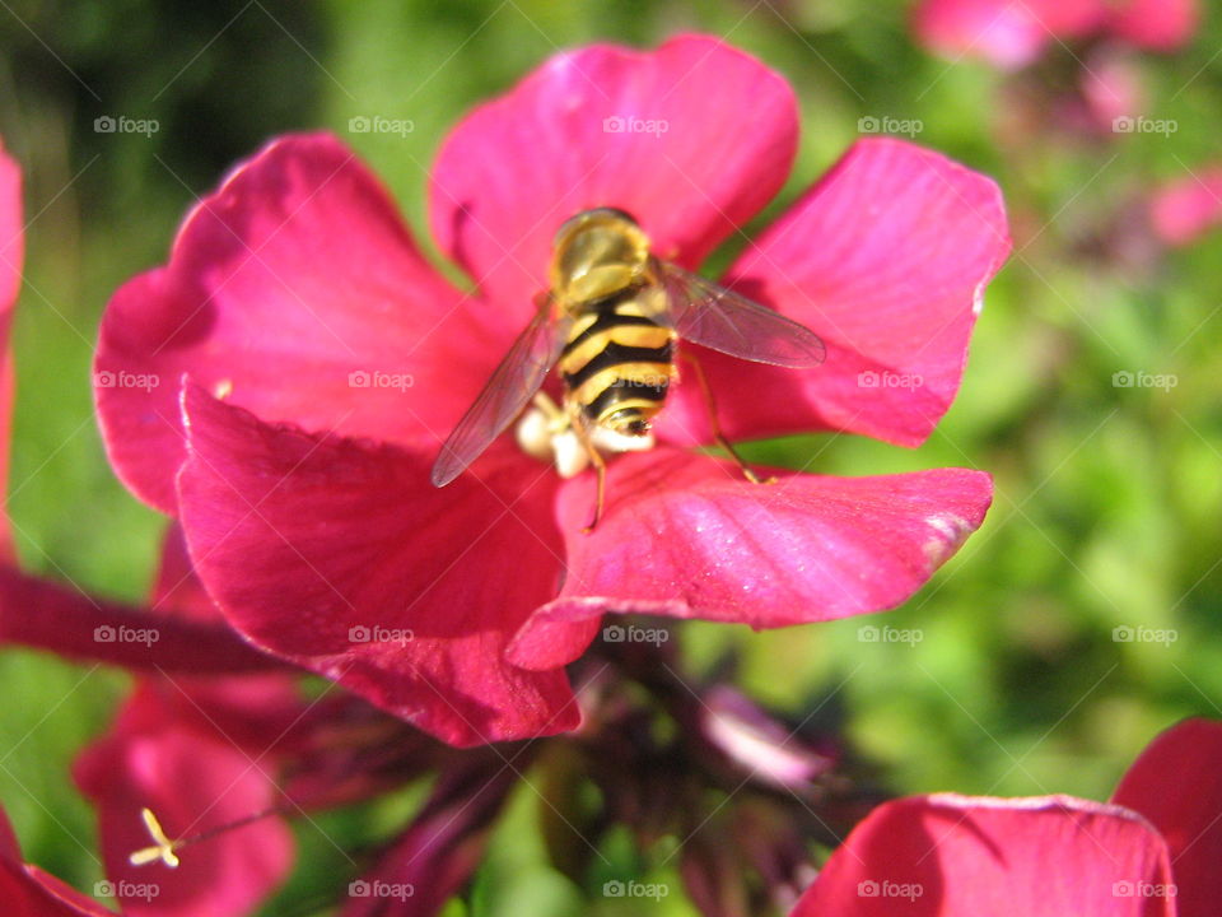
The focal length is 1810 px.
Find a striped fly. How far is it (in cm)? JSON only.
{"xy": [612, 349], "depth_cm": 6.6}
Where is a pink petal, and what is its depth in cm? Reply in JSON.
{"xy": [747, 545], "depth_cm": 5.8}
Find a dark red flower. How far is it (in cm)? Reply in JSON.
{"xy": [504, 534], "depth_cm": 6.5}
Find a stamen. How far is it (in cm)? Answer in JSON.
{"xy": [171, 847], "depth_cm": 6.3}
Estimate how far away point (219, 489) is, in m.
0.06
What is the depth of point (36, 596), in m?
0.07
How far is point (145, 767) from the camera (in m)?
0.08
